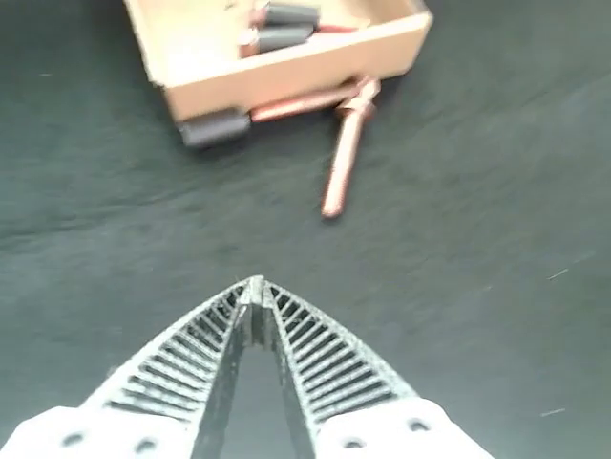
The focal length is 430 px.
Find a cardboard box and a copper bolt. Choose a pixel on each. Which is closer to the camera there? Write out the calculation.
Cardboard box: at (187, 37), depth ≈ 25.8 cm
Copper bolt: at (357, 110), depth ≈ 23.2 cm
Compare the depths: 23.2 < 25.8
Answer: copper bolt
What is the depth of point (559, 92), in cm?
24.9
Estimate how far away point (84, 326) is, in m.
0.198
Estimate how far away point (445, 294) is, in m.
0.209
